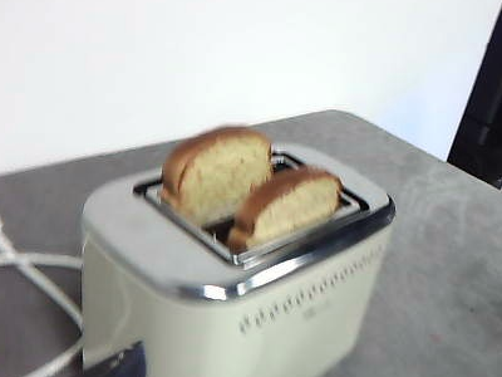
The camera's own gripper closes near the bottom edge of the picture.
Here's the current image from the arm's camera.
[request] Figure out whether the toaster at (239, 319) lies left or right of the hand.
[reply] left
[request] Determine the axial distance between the fingertips and the toaster at (239, 319). [inches]
[reply] roughly 9 inches
